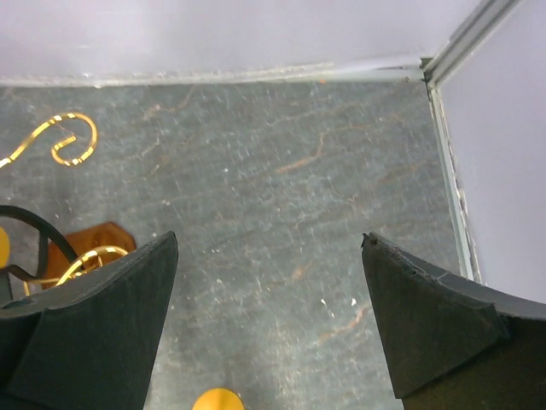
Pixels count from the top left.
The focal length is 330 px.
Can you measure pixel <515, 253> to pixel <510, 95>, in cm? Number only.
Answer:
23.2
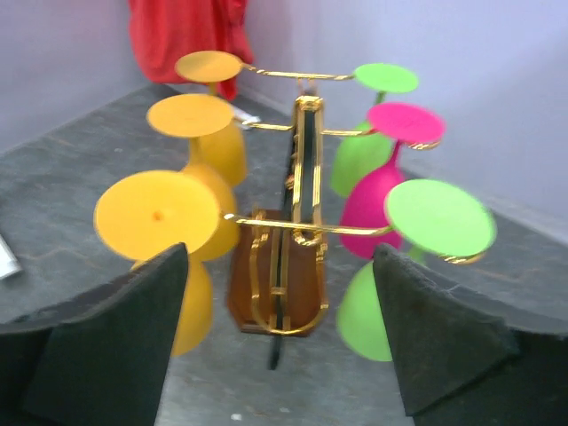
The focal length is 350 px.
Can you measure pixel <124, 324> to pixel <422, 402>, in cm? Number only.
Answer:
8.5
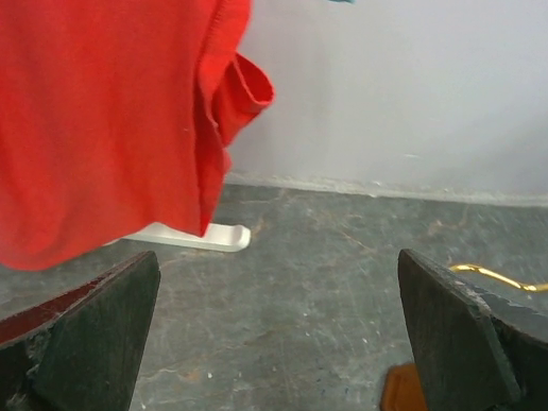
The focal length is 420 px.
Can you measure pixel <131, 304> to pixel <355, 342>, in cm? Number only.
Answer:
43.2
